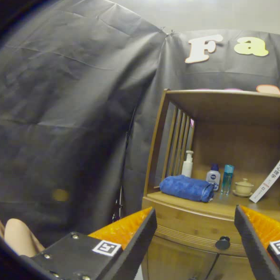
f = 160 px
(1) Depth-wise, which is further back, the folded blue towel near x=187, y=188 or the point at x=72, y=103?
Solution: the point at x=72, y=103
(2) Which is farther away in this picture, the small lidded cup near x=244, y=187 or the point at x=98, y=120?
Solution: the point at x=98, y=120
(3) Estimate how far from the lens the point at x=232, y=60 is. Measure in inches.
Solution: roughly 29.9 inches
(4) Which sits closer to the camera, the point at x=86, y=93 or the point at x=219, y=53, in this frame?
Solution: the point at x=86, y=93
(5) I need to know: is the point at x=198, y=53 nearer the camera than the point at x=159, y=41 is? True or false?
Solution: true
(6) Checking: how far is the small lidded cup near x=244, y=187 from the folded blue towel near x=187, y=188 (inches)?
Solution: roughly 9.6 inches
